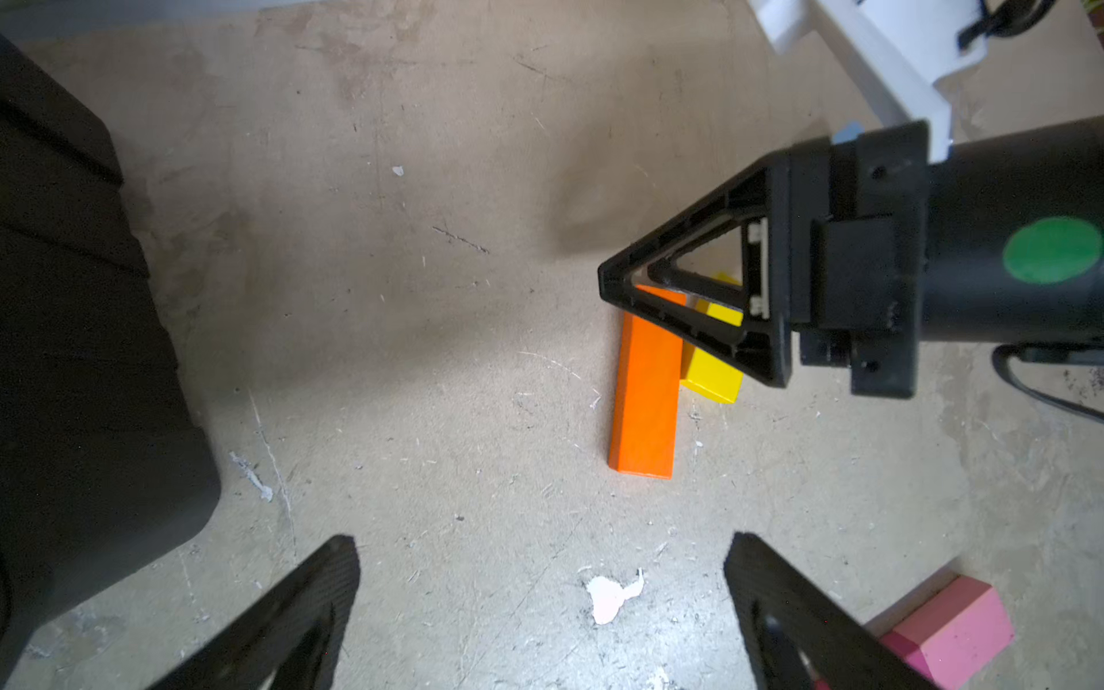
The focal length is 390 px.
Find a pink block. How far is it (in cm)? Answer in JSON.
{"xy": [960, 631], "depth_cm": 20.7}
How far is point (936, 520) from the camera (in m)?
0.232
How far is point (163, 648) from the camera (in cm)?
15.6
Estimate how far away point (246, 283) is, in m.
0.180
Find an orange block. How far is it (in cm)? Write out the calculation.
Pixel: (646, 406)
Endpoints: (616, 392), (677, 399)
Apparent size = sqrt((677 - 616)^2 + (399 - 392)^2) = 61 px
True size: about 3.1 cm
Distance from the camera = focal length * true size / apparent size = 390 * 3.1 / 61 = 19.8 cm
